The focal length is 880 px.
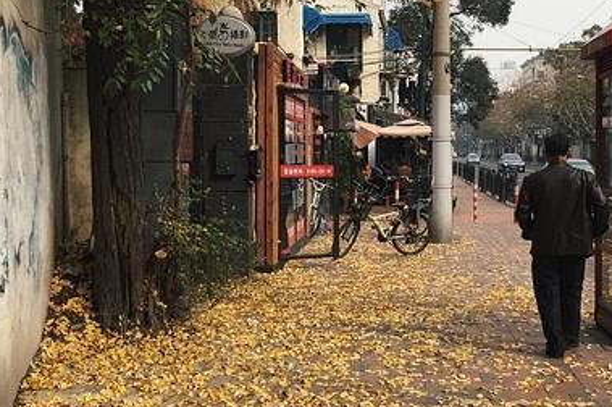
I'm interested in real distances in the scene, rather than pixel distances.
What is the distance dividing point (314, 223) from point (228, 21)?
713cm

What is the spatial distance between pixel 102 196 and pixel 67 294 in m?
0.86

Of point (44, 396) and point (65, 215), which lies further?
point (65, 215)

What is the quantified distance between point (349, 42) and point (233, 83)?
29.0 meters

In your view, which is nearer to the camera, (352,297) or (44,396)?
(44,396)

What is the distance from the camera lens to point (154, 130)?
345 inches

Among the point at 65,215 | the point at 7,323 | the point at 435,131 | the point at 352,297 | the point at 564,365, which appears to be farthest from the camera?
the point at 435,131

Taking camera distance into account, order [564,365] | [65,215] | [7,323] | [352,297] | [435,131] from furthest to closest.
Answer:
[435,131] → [352,297] → [65,215] → [564,365] → [7,323]

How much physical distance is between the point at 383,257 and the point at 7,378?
8499mm

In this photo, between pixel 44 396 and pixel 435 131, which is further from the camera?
pixel 435 131

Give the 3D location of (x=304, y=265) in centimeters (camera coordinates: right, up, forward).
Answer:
(-2, -85, 1220)

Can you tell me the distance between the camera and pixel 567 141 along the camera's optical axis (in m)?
6.89

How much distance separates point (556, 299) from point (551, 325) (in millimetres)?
214

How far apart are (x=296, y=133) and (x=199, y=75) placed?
9.31 feet

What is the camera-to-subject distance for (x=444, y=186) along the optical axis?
15.2 m

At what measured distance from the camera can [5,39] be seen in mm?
5567

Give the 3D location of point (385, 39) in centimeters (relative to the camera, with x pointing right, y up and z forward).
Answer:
(403, 835, 4457)

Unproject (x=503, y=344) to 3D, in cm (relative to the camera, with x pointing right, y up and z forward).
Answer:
(160, -115, 717)

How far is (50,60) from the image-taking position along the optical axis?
720 cm

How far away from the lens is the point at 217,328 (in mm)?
7711

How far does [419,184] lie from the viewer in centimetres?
2363

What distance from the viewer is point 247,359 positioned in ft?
22.0

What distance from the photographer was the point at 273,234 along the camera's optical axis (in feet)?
36.3
